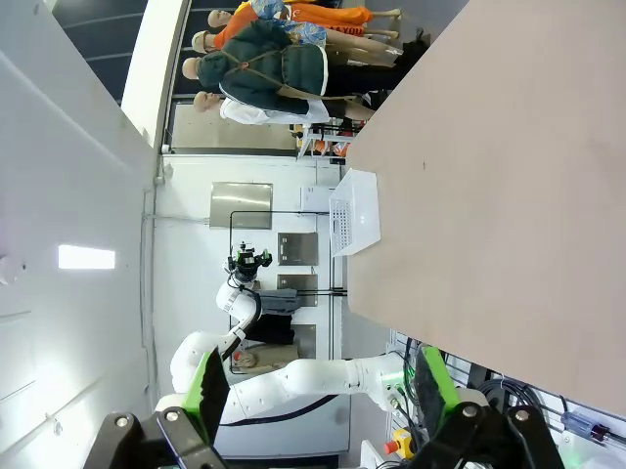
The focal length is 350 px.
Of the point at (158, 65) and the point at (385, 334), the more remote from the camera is the point at (158, 65).
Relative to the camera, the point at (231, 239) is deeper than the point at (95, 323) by 1.62 m.
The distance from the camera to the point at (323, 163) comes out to 4.22 m.
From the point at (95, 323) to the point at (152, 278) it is 1.47 m.
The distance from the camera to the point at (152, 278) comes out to 3.83 m.
